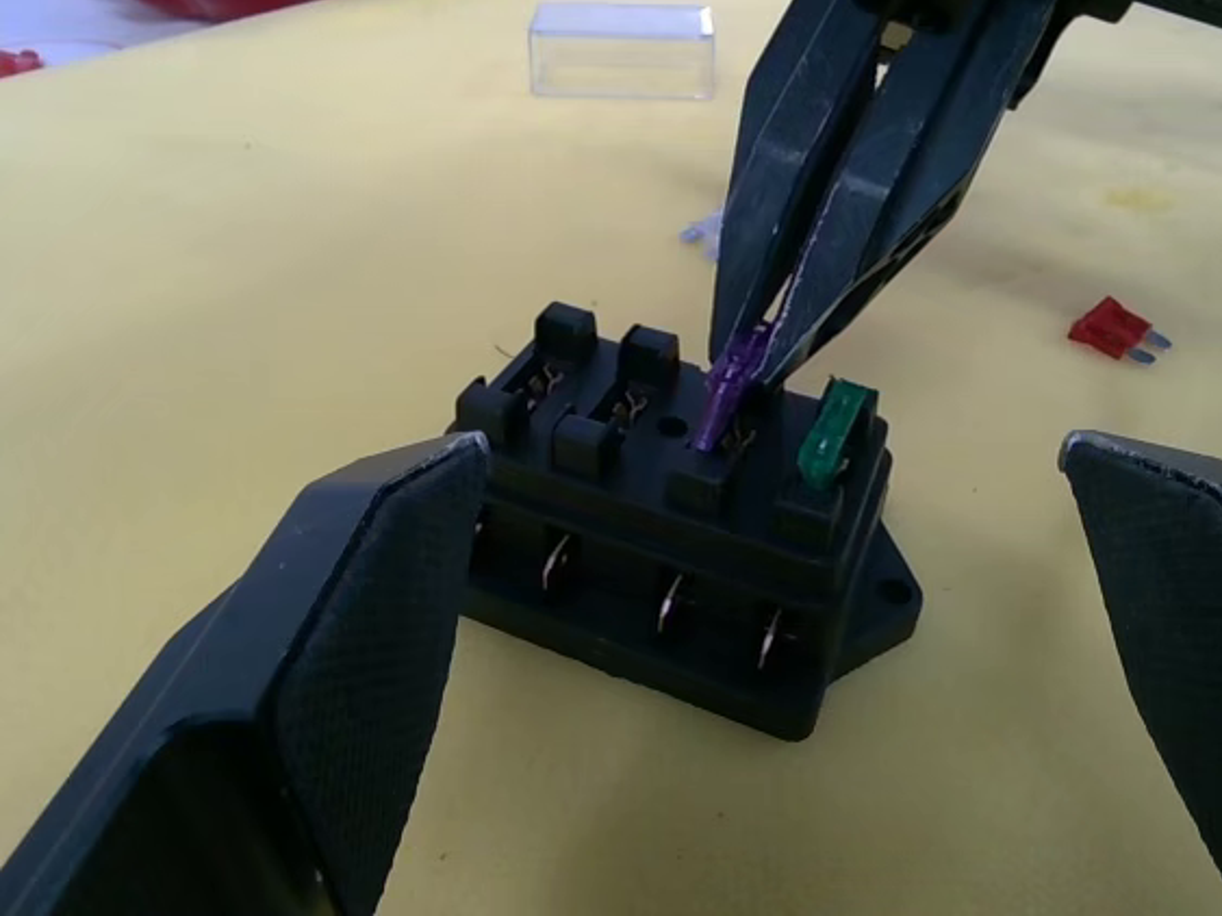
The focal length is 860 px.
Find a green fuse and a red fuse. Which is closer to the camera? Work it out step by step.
Green fuse: pixel (821, 450), depth ≈ 11.8 cm
Red fuse: pixel (1108, 328), depth ≈ 20.1 cm
Comparison: 11.8 < 20.1
Closer to the camera: green fuse
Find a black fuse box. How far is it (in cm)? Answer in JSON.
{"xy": [726, 584], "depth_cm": 12.0}
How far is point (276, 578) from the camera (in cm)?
6.4
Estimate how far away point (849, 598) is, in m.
0.13
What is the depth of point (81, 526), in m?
0.14
